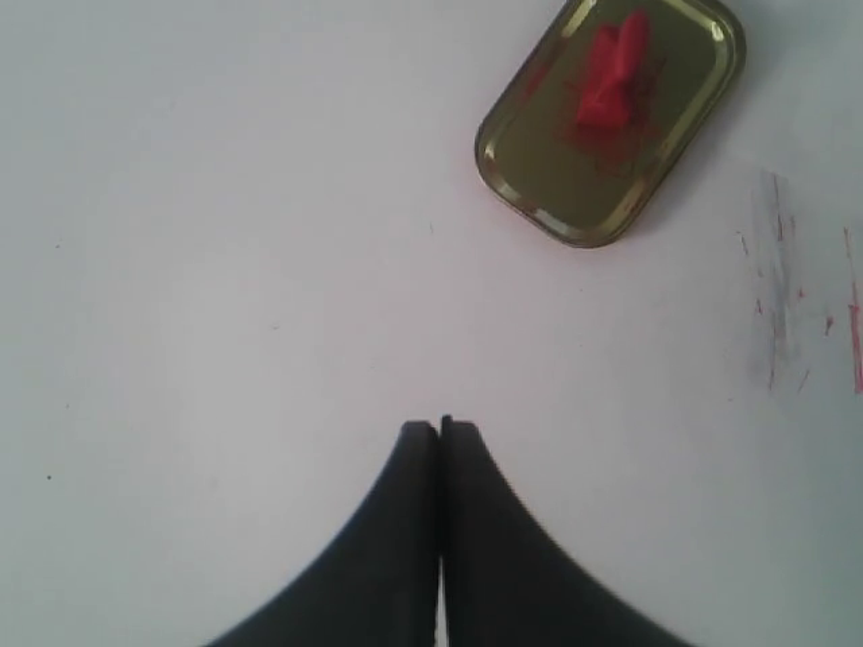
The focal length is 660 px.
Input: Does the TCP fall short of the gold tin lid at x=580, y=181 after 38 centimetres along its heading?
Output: no
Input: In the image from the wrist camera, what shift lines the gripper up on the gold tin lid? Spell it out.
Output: seven centimetres right; one centimetre up
